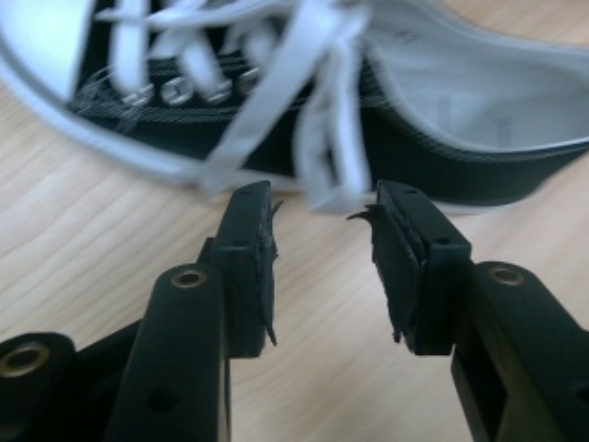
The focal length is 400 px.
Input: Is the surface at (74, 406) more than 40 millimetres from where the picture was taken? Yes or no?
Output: Yes.
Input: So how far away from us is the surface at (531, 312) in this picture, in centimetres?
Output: 6.5 centimetres.
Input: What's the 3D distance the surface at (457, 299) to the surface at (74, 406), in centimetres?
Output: 7.1 centimetres.
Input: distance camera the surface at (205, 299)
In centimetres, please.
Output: 7.0 centimetres.
